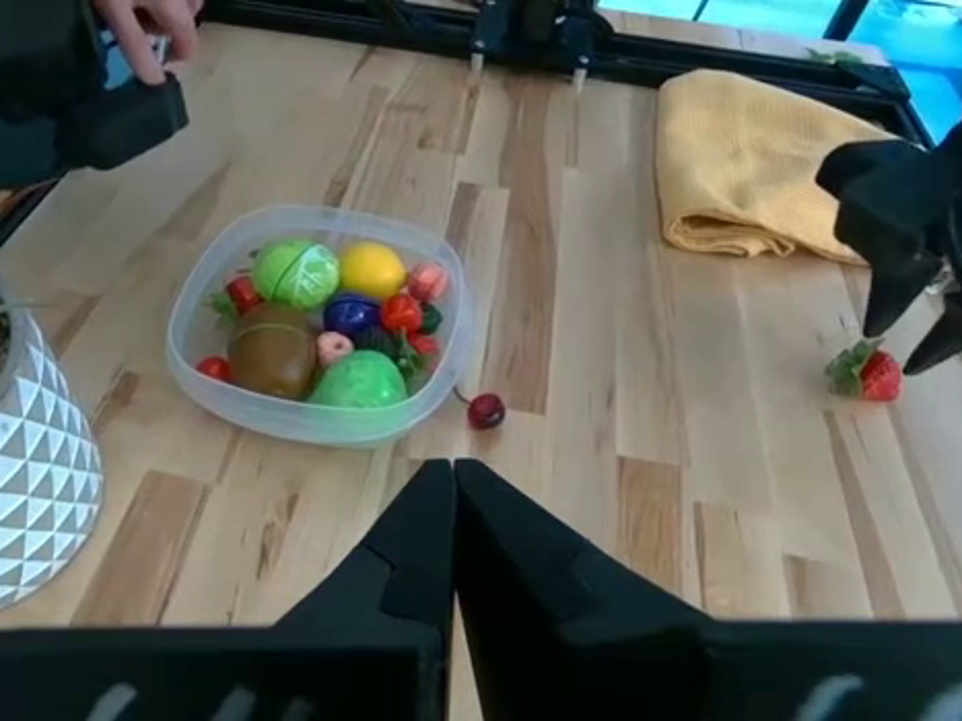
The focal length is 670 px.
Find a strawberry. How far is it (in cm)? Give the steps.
Pixel: (862, 369)
Endpoints: (864, 340), (864, 398)
Size in pixels = 398 - 340 = 58 px
Actual size: about 3.8 cm
Distance from the camera = focal length * actual size / size in pixels = 670 * 3.8 / 58 = 43.9 cm
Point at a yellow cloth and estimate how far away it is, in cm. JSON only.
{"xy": [746, 134], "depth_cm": 57.4}
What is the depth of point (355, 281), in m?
0.414
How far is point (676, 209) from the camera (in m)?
0.514
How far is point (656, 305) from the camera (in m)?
0.478
